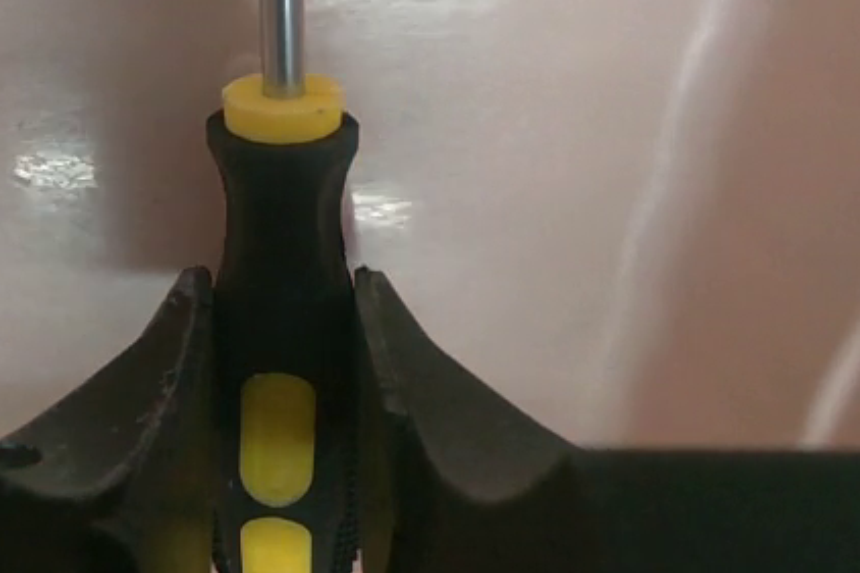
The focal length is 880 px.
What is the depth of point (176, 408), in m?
0.087
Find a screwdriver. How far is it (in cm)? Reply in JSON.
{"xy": [282, 131], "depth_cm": 11.9}
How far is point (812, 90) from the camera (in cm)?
13.8
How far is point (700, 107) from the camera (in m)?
0.149
